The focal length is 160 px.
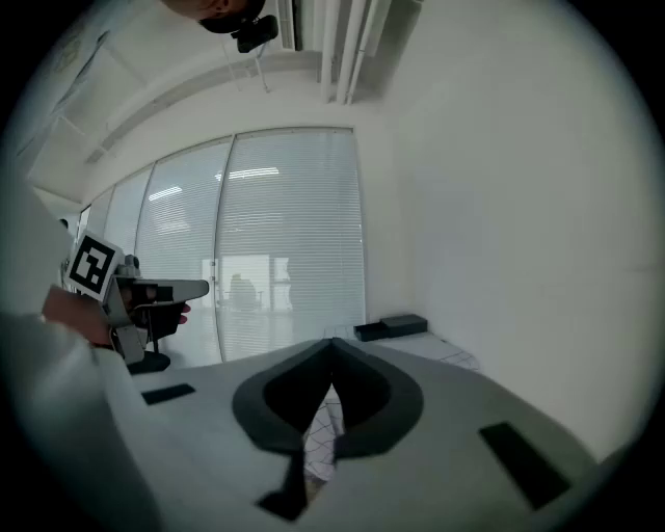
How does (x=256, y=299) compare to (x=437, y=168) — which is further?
(x=256, y=299)

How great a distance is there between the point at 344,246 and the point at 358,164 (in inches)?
25.89

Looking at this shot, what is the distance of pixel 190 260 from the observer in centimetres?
96.9

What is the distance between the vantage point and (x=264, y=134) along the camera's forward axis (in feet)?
3.427

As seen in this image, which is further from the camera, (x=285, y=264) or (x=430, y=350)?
(x=285, y=264)

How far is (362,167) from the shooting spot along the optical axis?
1.074 m

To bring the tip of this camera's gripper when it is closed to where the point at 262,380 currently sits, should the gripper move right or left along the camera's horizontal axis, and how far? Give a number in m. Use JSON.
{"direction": "left", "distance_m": 0.023}

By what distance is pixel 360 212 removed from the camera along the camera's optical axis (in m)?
1.073

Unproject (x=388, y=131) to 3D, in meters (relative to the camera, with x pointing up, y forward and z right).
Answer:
(1.171, 1.092, 0.481)

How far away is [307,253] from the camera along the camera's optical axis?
40.95 inches

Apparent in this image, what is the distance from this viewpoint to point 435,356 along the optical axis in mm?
515

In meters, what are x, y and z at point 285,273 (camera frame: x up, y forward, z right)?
(-0.061, 1.024, -0.321)

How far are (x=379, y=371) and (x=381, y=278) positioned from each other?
1031 millimetres

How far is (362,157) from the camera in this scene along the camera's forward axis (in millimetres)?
1079

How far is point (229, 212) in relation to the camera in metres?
1.007

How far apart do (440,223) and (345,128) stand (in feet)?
3.674

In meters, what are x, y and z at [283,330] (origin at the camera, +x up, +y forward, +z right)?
(-0.454, 1.002, -0.343)

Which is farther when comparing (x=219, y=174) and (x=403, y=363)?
(x=219, y=174)

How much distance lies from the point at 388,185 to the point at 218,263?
1379 millimetres

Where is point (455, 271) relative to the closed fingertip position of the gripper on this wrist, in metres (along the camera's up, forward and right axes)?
(0.021, 0.500, 0.561)

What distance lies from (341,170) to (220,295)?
4.189 feet

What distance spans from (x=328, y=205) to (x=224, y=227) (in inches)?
30.61

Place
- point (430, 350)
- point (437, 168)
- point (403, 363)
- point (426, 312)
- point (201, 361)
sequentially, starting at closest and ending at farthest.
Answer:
point (403, 363) → point (430, 350) → point (437, 168) → point (426, 312) → point (201, 361)

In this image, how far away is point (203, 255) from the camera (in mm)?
980

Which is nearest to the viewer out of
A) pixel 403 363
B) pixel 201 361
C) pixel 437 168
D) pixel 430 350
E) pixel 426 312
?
pixel 403 363

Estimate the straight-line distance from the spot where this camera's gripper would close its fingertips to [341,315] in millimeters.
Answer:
978

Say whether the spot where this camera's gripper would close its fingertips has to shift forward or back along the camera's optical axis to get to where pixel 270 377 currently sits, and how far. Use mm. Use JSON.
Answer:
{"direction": "back", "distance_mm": 48}
